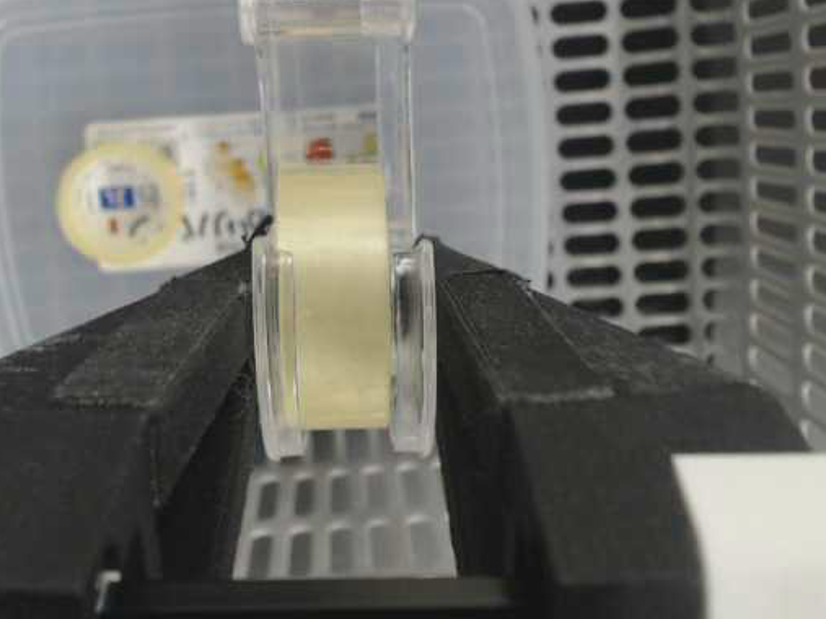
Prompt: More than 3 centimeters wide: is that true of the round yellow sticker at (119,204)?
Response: yep

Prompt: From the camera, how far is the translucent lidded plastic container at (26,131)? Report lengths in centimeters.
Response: About 36.4 centimeters from the camera.

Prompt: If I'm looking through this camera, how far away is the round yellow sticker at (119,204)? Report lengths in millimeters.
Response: I'd say 369 millimeters.

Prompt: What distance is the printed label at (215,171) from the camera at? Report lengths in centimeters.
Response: The depth is 36.9 centimeters.

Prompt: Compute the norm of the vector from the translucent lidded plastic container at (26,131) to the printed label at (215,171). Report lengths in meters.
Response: About 0.067 meters.

